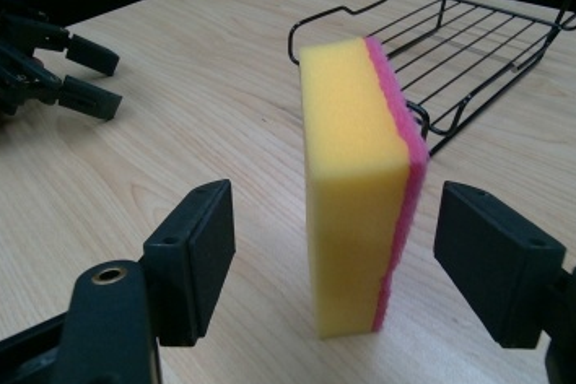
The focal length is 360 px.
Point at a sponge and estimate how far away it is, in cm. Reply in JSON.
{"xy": [366, 148], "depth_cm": 9.0}
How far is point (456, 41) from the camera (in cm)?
35.5
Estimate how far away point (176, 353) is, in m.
0.164
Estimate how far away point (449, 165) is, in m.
0.238
